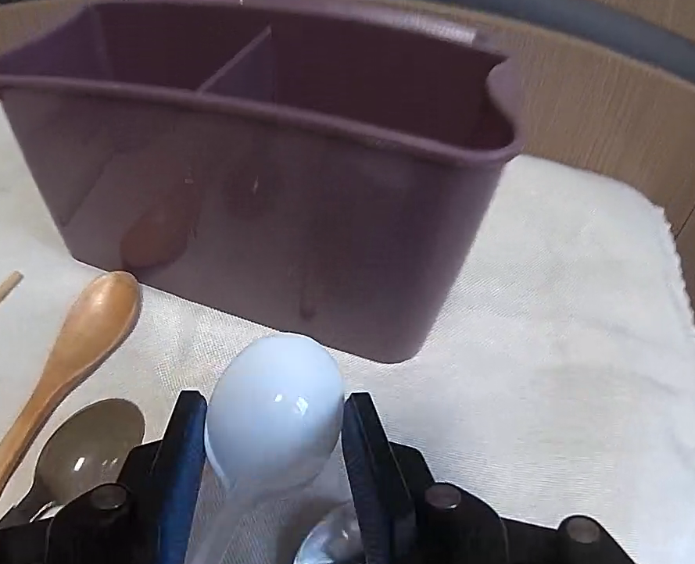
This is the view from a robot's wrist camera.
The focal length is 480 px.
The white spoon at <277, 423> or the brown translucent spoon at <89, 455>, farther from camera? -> the brown translucent spoon
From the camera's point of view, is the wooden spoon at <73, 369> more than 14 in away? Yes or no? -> no
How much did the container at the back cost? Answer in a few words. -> Can't tell from the photo.
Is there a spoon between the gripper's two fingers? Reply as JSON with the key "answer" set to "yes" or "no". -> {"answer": "yes"}
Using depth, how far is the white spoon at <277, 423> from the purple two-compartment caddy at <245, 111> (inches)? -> 3.2 in
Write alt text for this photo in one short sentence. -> A black gripper is around a white spoon in front of a purple divided container, with other spoons nearby on a white cloth.
